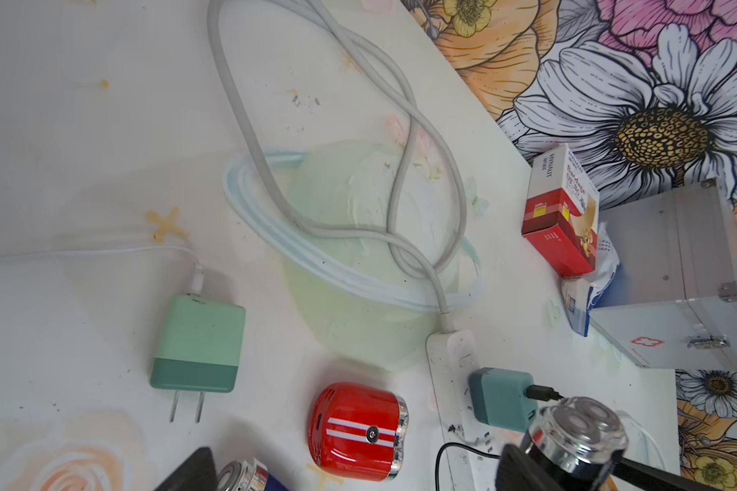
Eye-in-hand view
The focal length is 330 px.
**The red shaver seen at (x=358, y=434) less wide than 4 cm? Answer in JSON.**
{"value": false}

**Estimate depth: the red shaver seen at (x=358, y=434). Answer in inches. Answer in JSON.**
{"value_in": 8.4}

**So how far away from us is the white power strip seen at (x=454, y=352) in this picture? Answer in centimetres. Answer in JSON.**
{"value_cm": 28.6}

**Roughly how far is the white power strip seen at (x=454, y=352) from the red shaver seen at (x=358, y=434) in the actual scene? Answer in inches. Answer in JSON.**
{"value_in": 4.6}

